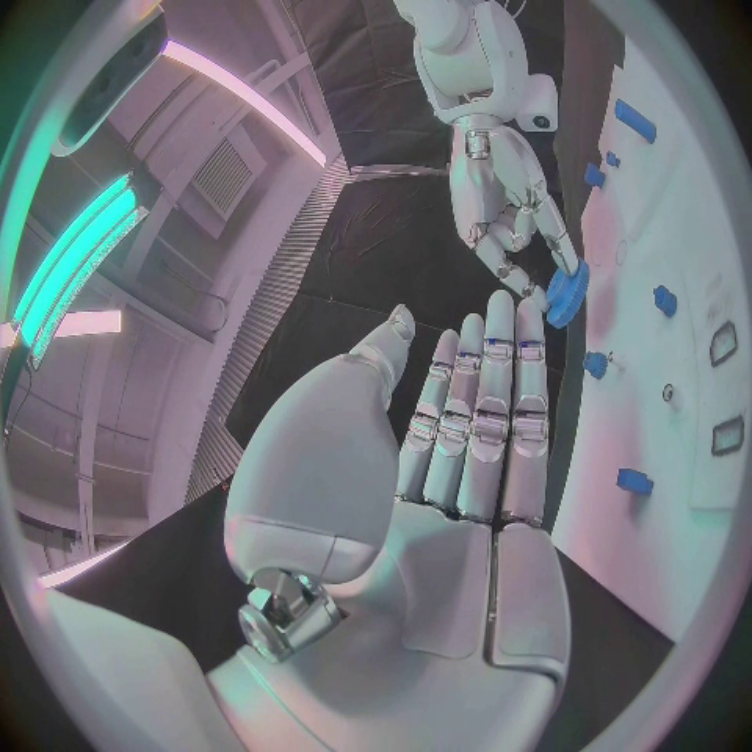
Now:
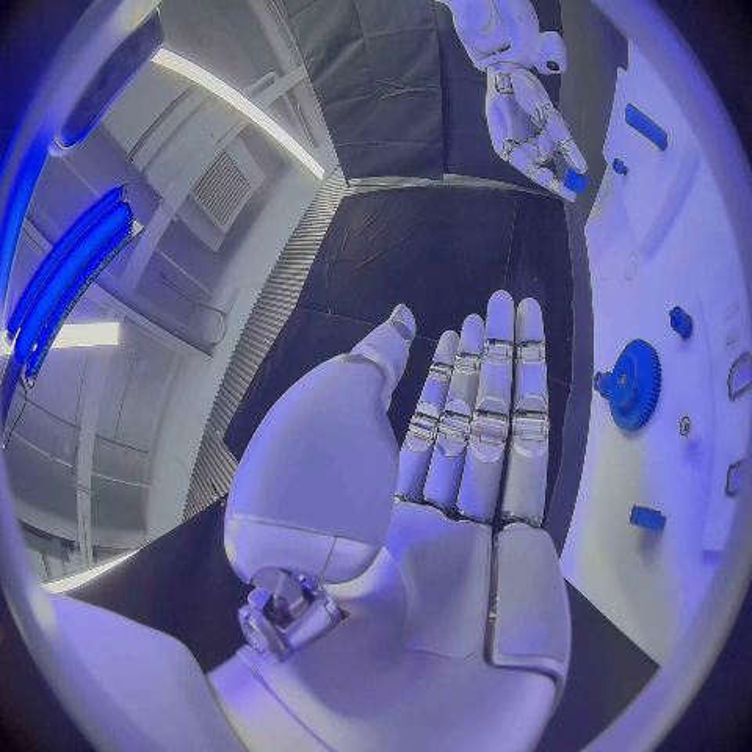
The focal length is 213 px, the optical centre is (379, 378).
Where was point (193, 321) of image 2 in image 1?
[194, 309]
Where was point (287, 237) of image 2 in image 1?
[288, 224]
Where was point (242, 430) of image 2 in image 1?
[243, 415]
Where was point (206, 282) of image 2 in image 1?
[207, 270]
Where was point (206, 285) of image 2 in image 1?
[207, 273]
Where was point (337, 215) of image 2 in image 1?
[339, 202]
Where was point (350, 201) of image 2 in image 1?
[352, 188]
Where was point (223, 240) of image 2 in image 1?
[224, 227]
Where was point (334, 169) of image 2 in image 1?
[336, 157]
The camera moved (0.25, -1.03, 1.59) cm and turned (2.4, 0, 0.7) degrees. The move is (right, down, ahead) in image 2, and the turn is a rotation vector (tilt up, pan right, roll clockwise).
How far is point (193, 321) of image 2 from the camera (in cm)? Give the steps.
Match in image 1: (194, 309)
Lens distortion: too large to triangulate
Estimated depth ~ 139.6 cm
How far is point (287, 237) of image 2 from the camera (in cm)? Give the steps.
Match in image 1: (288, 224)
Lens distortion: too large to triangulate
Estimated depth ~ 159.0 cm
